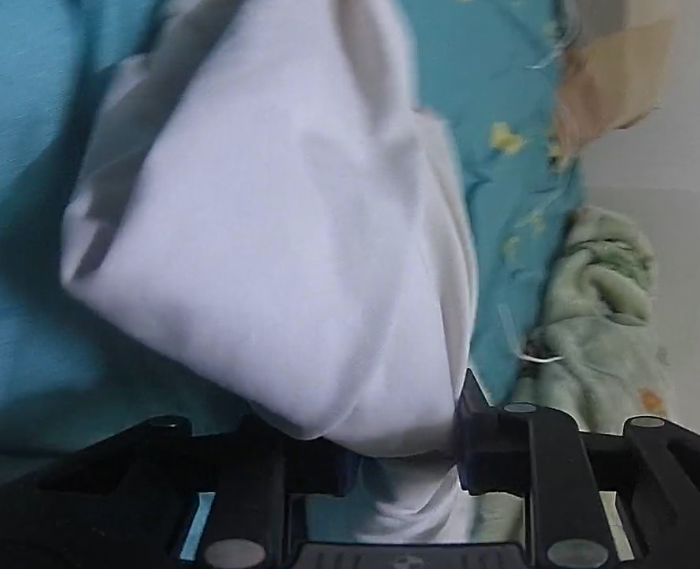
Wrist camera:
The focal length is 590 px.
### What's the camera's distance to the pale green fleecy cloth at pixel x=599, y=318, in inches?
32.2 in

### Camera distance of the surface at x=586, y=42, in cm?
89.7 cm

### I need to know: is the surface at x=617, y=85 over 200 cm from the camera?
No

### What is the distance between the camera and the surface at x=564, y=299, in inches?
33.9 in

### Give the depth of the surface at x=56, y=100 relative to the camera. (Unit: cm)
12.1 cm

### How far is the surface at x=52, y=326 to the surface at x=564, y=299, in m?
0.837 m

